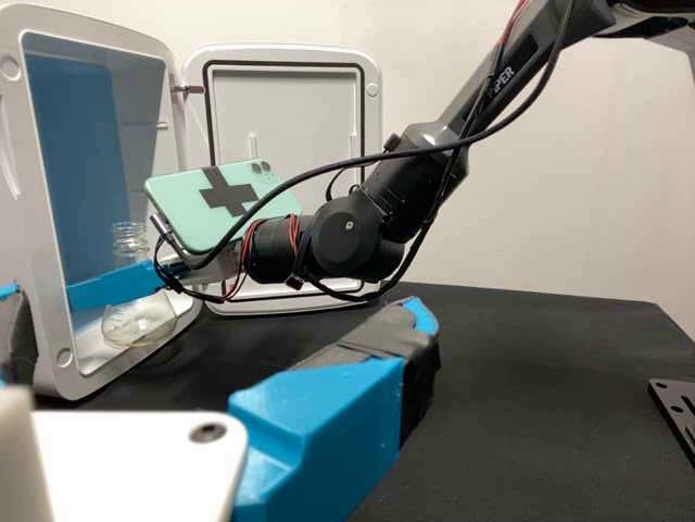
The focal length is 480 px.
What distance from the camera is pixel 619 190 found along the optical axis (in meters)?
0.778

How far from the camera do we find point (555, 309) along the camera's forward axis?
2.518 feet

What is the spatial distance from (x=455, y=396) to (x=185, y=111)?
18.91 inches

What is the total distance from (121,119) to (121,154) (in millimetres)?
45

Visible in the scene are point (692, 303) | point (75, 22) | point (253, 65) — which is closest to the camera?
point (75, 22)

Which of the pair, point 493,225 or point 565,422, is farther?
point 493,225

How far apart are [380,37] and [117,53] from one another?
1.355 ft

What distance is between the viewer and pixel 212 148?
0.650 meters

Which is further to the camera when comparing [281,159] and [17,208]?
[281,159]

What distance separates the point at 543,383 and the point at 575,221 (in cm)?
36.3

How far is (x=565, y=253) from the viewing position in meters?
0.823

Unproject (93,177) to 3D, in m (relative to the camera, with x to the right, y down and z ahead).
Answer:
(-0.312, -0.105, 0.610)

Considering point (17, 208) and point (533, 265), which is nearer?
point (17, 208)

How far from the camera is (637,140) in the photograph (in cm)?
75.2

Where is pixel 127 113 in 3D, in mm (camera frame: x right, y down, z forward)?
(-278, -190, 628)

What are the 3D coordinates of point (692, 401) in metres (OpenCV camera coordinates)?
(0.349, 0.140, 0.496)

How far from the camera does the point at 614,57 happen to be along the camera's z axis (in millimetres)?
726

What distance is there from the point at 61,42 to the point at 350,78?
1.135 feet

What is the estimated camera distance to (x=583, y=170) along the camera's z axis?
779 mm

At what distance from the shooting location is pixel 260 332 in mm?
669

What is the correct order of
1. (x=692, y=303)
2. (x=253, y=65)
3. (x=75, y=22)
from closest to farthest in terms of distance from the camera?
1. (x=75, y=22)
2. (x=253, y=65)
3. (x=692, y=303)

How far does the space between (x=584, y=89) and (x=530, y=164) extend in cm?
12.9

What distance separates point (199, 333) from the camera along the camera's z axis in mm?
663
